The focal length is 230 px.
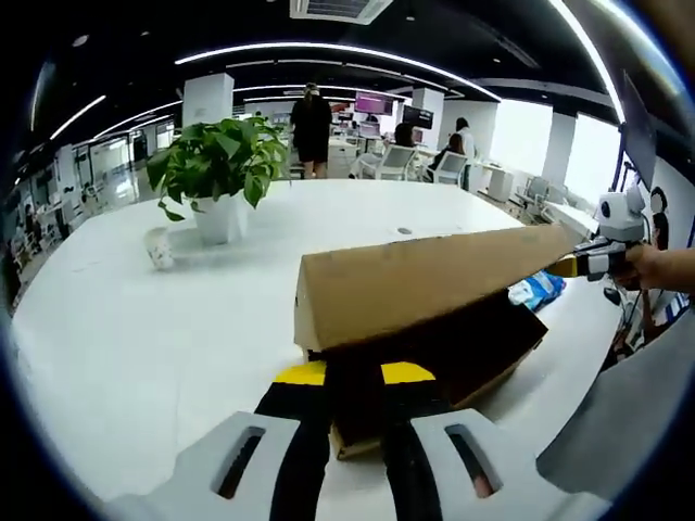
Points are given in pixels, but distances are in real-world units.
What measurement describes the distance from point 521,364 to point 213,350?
1.558ft

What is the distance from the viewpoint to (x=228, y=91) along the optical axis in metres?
3.677

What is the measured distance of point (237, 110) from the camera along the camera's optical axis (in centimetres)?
501.9

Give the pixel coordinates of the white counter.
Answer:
(140,326)

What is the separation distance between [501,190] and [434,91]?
348.2cm

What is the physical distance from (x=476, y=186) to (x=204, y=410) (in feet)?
16.112

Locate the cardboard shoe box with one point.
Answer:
(456, 347)

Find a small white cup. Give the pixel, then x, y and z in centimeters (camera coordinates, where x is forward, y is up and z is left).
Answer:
(161,249), at (37.0, 2.2, 42.5)

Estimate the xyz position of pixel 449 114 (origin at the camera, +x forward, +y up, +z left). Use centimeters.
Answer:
(560.6, 444.2, -288.0)

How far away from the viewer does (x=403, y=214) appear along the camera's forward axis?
2.458ft

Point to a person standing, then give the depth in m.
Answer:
[311, 128], 2.389 m

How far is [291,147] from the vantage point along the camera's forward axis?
2.753m

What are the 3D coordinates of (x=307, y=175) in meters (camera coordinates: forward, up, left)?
(2.803, 1.089, 0.614)

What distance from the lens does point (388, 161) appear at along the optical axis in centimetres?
252.9

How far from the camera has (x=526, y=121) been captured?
351.2 centimetres

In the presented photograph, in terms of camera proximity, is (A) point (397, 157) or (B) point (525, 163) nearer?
(A) point (397, 157)

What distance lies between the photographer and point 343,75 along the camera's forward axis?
482.5 centimetres

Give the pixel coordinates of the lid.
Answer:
(428, 282)

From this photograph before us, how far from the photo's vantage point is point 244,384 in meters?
0.232

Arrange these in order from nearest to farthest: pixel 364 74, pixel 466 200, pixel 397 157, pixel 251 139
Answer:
1. pixel 251 139
2. pixel 466 200
3. pixel 397 157
4. pixel 364 74

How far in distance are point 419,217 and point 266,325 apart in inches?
23.46

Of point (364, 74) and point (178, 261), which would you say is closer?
point (178, 261)

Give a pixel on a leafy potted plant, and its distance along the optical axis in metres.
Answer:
(218, 175), 0.377 metres
